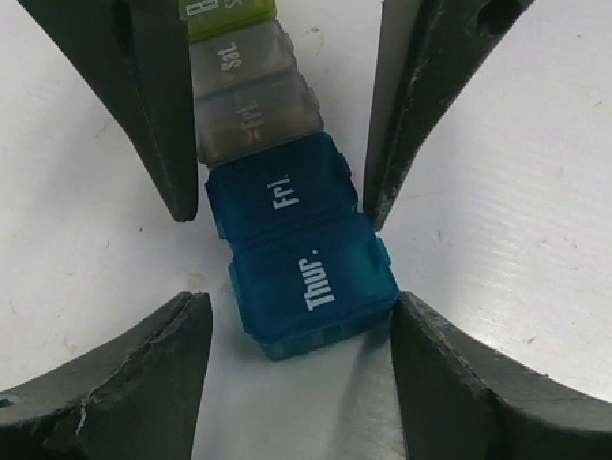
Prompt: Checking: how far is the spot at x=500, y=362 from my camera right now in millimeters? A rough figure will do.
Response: That's 95 millimetres.

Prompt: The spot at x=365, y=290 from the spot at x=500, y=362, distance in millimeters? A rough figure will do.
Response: The distance is about 45 millimetres.

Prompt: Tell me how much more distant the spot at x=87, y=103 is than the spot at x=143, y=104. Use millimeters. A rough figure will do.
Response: by 91 millimetres

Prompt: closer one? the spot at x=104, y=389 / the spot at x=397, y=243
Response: The spot at x=104, y=389 is in front.

